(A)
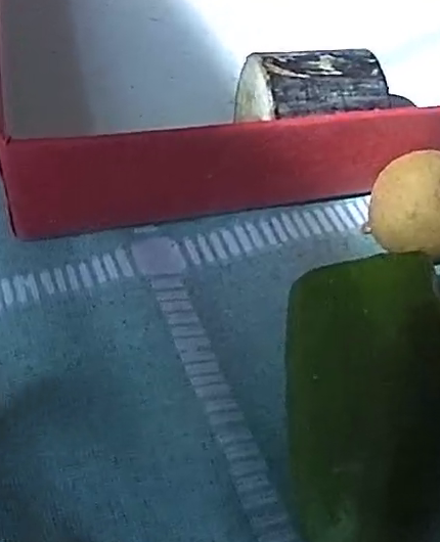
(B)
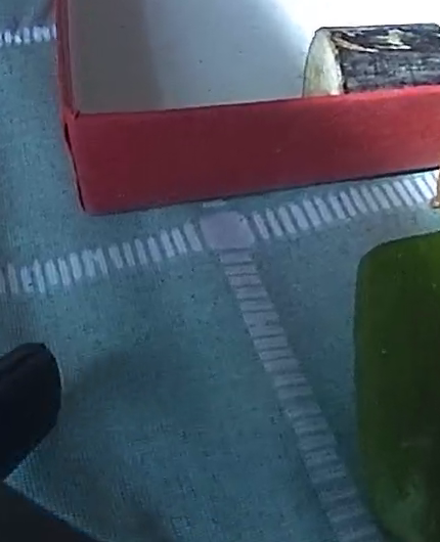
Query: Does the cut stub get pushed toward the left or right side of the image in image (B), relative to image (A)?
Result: Right.
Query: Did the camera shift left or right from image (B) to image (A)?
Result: Right.
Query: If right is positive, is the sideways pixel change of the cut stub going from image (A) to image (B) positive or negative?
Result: Positive.
